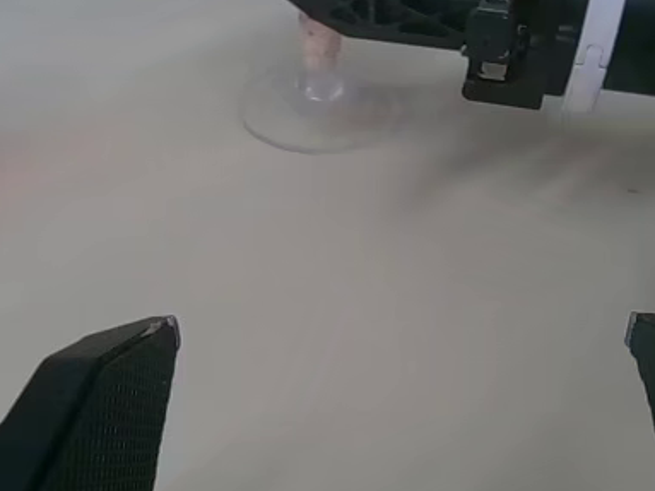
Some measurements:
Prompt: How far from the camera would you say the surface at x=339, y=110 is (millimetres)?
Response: 290

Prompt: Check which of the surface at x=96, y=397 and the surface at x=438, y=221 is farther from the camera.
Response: surface at x=438, y=221

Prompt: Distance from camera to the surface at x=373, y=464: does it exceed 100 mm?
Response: Yep.

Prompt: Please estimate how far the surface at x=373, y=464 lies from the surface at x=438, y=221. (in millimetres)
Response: 100

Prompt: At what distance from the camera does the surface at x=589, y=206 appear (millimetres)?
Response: 248

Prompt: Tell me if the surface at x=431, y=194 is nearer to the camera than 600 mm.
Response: Yep.

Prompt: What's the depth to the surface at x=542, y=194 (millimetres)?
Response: 252

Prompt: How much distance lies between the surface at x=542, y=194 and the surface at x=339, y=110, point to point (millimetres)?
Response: 92

